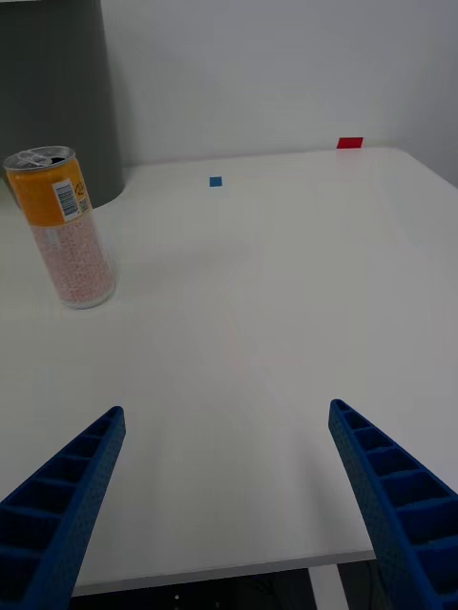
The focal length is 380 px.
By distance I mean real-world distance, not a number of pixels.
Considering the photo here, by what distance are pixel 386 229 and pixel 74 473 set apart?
0.42 meters

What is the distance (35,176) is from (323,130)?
0.53m

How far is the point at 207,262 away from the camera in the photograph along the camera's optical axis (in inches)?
15.77

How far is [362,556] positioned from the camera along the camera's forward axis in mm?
188

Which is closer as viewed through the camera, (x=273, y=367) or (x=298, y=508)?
(x=298, y=508)

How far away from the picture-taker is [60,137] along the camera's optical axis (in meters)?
0.45

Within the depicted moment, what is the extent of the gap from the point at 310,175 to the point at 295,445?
45.7 cm

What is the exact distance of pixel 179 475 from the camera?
222mm

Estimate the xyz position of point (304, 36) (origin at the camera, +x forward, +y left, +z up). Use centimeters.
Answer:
(55.4, -11.9, 40.6)

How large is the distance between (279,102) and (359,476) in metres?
0.63

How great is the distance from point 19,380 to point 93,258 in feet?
0.38

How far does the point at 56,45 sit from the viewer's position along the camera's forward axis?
391mm

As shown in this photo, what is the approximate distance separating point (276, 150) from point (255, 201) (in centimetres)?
20.4

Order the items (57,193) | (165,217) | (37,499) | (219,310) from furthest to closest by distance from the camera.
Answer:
1. (165,217)
2. (219,310)
3. (57,193)
4. (37,499)

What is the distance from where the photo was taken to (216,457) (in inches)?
9.03

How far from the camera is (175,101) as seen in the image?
596mm

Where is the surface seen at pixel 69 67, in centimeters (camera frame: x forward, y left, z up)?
(41.1, 17.3, 26.8)

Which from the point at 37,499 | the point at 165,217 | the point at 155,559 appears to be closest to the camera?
the point at 37,499

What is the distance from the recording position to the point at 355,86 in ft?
1.98

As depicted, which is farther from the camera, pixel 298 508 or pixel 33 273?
pixel 33 273

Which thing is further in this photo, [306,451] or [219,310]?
[219,310]

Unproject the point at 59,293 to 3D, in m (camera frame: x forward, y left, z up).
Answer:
(0.341, 0.151, 0.013)

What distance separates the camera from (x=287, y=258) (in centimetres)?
39.8
